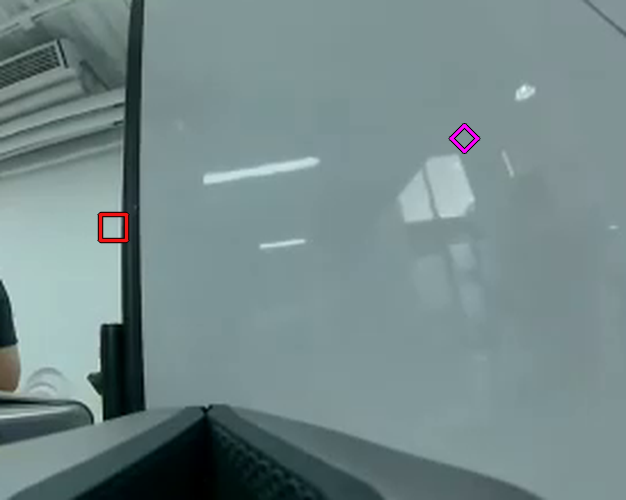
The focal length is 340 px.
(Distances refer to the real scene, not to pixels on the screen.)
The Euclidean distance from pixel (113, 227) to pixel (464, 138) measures 94.9 in.
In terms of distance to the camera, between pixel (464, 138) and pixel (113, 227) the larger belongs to pixel (113, 227).
